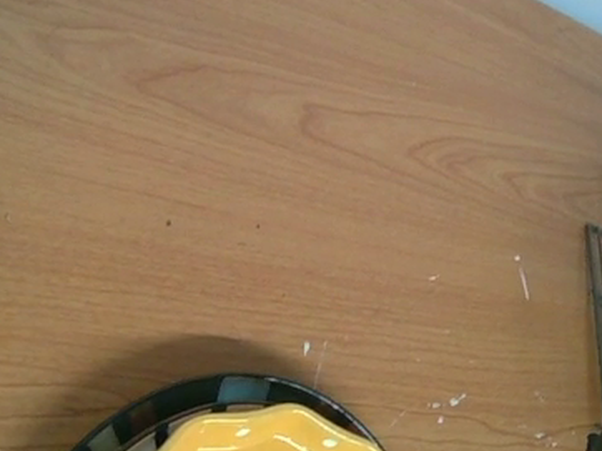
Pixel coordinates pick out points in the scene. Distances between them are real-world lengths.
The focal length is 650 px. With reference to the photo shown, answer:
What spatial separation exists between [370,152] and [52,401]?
9.83 inches

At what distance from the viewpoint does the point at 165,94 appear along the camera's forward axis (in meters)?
0.356

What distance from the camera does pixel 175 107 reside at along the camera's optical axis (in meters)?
0.358

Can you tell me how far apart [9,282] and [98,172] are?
0.070m

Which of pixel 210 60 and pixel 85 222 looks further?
pixel 210 60

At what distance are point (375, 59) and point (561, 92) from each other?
0.716 feet

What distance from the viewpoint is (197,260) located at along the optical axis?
0.341m

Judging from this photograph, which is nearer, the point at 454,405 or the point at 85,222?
the point at 85,222

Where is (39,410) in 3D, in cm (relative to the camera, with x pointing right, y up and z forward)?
(-11.5, -8.1, 27.9)

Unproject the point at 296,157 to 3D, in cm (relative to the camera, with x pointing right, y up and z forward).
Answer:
(-0.3, 4.1, 39.6)

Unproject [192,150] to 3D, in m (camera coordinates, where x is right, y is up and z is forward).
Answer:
(-0.060, 0.041, 0.356)

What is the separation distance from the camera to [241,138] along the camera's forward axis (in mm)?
377

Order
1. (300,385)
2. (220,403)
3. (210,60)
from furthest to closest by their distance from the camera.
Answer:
(210,60)
(300,385)
(220,403)

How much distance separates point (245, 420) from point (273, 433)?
2.0 centimetres

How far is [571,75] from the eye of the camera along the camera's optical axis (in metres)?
0.600

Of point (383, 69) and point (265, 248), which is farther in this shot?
point (383, 69)

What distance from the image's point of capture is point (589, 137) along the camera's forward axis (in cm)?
59.1

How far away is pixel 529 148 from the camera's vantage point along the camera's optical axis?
0.535m

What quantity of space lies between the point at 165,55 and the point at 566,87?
1.278 ft

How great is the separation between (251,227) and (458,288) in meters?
0.161

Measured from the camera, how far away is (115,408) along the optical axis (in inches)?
11.75

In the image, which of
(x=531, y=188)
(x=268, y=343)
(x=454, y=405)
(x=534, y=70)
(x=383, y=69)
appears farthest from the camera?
(x=534, y=70)

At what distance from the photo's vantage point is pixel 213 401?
0.297 metres
